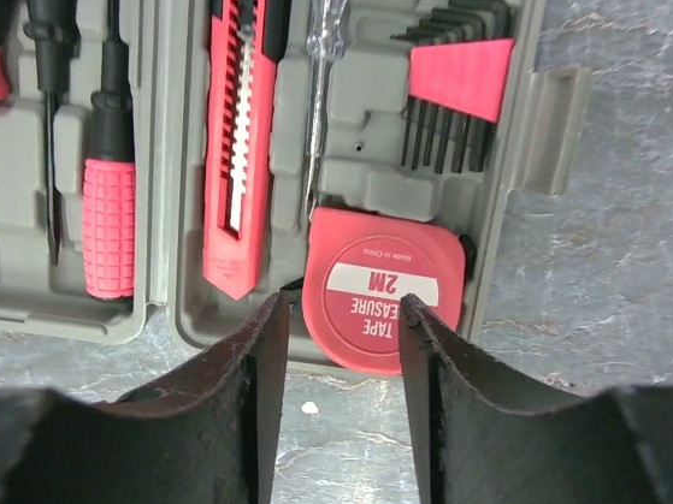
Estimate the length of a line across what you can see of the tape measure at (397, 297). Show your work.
Real size ~ 5.8 cm
Endpoints: (303, 283), (460, 307)
Size in the image = sqrt((460 - 303)**2 + (307 - 283)**2) = 159 px
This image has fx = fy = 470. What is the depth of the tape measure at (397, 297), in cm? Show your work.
Depth = focal length * real size / size in the image = 470 * 5.8 / 159 = 17.1 cm
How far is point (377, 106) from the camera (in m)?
0.169
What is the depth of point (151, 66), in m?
0.162
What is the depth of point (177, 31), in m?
0.161
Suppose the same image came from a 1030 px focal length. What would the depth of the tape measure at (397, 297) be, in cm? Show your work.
Depth = focal length * real size / size in the image = 1030 * 5.8 / 159 = 37.6 cm
